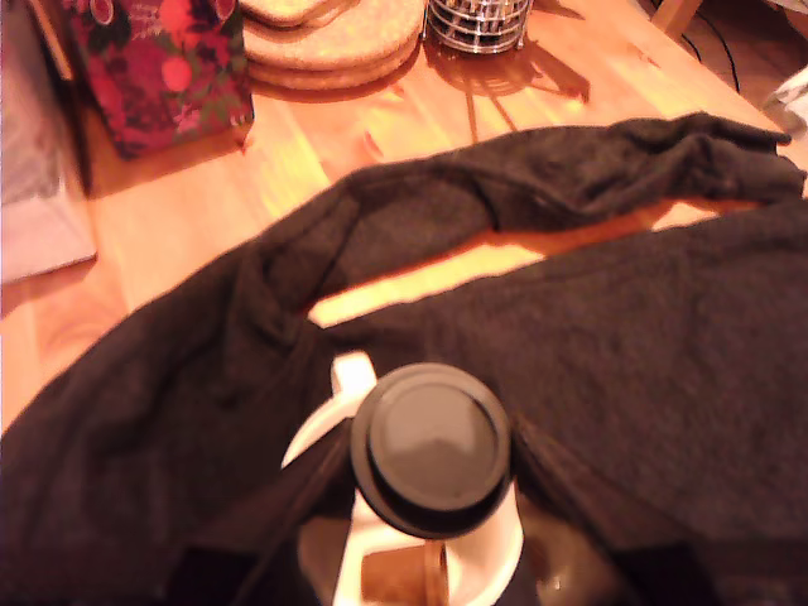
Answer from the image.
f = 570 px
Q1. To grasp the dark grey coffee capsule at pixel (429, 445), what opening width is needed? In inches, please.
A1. 1.2 in

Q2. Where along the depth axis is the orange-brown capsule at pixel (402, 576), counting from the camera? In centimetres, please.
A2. 22.4 cm

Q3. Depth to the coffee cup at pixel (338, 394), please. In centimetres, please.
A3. 22.1 cm

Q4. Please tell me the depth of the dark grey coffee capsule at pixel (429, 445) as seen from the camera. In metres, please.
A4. 0.109 m

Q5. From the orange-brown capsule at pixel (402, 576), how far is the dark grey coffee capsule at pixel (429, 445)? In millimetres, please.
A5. 140 mm

